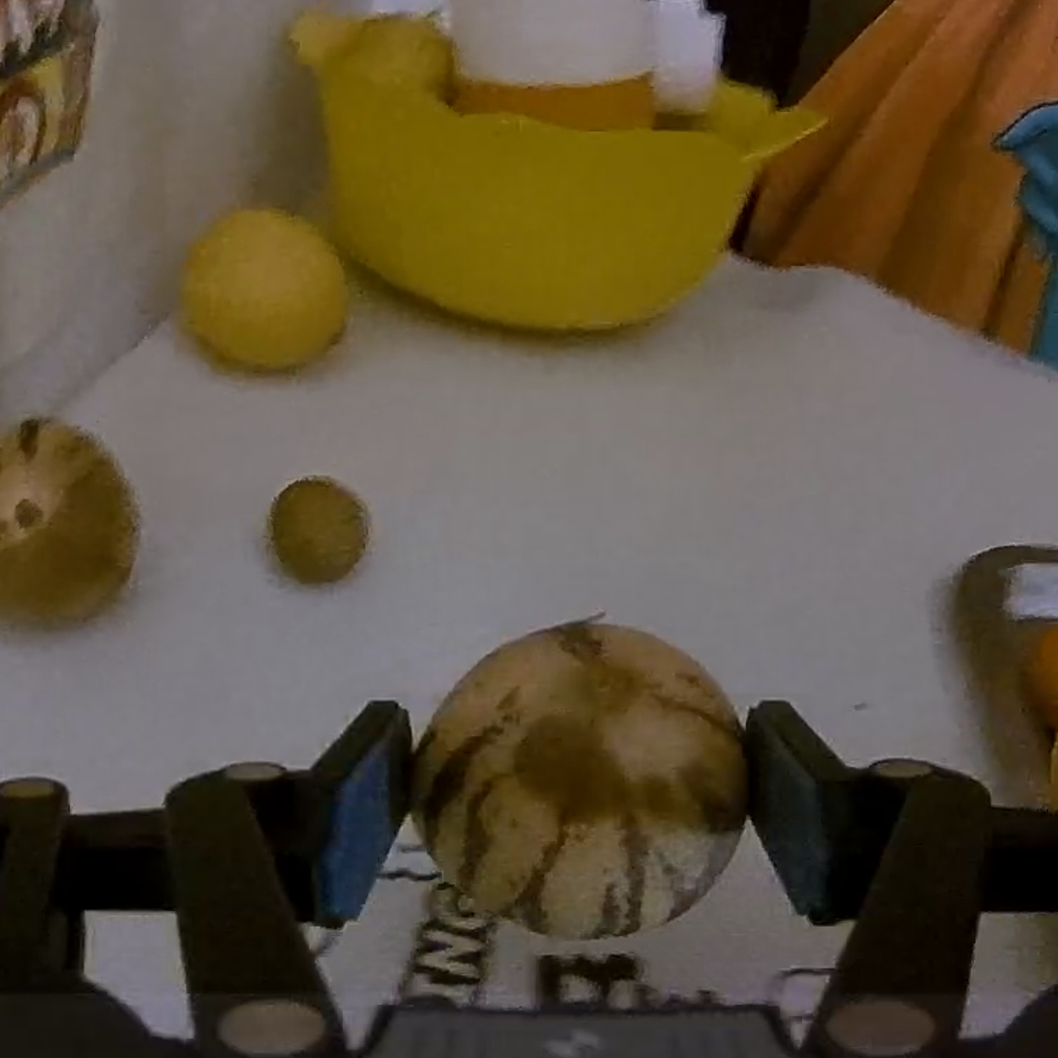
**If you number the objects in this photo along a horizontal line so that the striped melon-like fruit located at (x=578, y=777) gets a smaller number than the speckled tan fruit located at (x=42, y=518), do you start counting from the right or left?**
Right.

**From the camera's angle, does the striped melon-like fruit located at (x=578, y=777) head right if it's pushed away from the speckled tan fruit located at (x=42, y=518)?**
Yes.

